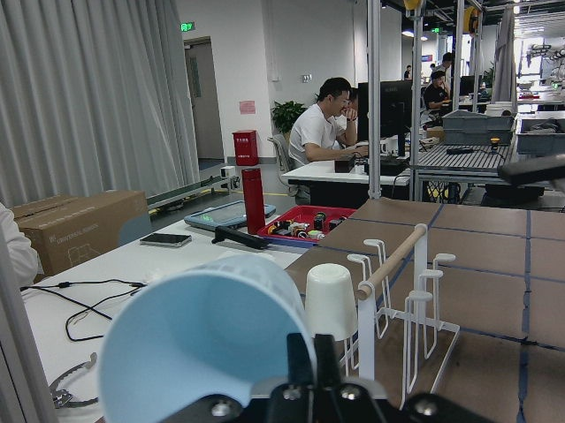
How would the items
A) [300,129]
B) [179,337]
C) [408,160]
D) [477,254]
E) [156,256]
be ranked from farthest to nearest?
[300,129]
[408,160]
[156,256]
[477,254]
[179,337]

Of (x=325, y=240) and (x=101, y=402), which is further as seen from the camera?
(x=325, y=240)

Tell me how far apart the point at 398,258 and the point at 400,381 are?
0.567 feet

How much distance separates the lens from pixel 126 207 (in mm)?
3109

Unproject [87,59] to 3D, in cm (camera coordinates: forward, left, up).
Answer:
(358.2, 170.2, 132.6)

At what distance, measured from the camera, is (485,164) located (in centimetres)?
177.9

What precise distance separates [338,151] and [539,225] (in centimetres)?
154.5

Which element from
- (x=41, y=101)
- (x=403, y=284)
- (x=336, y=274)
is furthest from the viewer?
(x=41, y=101)

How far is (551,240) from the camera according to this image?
3.201 ft

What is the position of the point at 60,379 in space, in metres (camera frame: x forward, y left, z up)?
(0.717, 0.389, -0.294)

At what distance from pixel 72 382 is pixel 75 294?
37.6 centimetres

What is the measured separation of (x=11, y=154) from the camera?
10.213ft

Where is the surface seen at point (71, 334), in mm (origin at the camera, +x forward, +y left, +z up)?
(871, 449, -261)

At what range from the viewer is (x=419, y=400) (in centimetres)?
10.8

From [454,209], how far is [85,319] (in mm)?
1052

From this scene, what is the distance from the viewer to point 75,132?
3.52 meters

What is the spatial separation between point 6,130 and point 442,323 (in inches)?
135.57

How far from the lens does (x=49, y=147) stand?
3.36 metres

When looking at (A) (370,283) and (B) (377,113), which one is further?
(B) (377,113)

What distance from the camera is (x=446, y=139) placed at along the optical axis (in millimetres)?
2271

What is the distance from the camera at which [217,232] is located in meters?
1.33

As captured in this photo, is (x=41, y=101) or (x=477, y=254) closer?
(x=477, y=254)

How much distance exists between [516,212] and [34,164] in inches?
133.70
